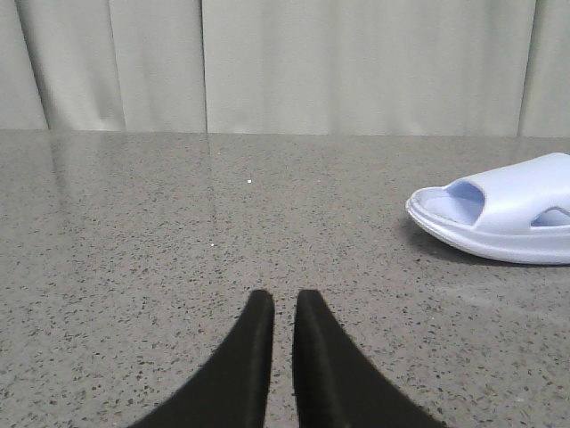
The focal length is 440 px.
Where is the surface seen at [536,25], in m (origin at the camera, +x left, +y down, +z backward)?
(-0.314, -0.214, -0.555)

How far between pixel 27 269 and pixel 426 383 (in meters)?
0.264

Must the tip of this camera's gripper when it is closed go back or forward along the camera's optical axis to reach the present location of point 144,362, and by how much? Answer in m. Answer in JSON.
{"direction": "forward", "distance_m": 0.107}

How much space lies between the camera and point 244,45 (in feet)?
1.877

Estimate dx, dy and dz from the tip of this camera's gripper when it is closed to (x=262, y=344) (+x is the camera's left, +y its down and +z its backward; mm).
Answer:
(4, -5, 32)

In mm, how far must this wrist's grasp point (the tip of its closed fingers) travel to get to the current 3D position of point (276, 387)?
108

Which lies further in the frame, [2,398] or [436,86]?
[436,86]

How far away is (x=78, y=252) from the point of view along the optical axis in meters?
0.324

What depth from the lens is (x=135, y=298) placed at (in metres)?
0.273

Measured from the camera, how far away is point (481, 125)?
0.611 meters

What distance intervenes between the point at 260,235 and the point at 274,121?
0.303m

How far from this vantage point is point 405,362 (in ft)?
0.730

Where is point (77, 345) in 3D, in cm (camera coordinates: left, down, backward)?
(11.0, 7.9, -23.5)

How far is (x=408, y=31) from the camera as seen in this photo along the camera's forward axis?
56.9 centimetres

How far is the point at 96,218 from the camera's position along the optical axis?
1.241 feet

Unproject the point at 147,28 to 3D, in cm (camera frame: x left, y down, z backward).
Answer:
(17.5, -21.2, -56.2)

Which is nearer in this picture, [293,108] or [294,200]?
[294,200]

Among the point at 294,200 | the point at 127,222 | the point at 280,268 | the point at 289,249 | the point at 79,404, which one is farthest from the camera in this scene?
the point at 294,200

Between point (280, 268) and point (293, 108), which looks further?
point (293, 108)

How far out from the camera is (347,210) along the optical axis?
0.390 m

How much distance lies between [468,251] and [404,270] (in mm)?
46

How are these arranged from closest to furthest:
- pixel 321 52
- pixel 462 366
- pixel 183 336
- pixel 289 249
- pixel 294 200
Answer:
1. pixel 462 366
2. pixel 183 336
3. pixel 289 249
4. pixel 294 200
5. pixel 321 52

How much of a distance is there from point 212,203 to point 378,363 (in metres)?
0.230

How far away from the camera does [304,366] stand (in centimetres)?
9.1

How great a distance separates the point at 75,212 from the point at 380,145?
37.2 cm

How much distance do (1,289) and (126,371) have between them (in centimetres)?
12.4

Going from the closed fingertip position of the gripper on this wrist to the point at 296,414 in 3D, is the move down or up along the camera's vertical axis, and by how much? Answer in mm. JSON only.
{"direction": "down", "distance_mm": 62}
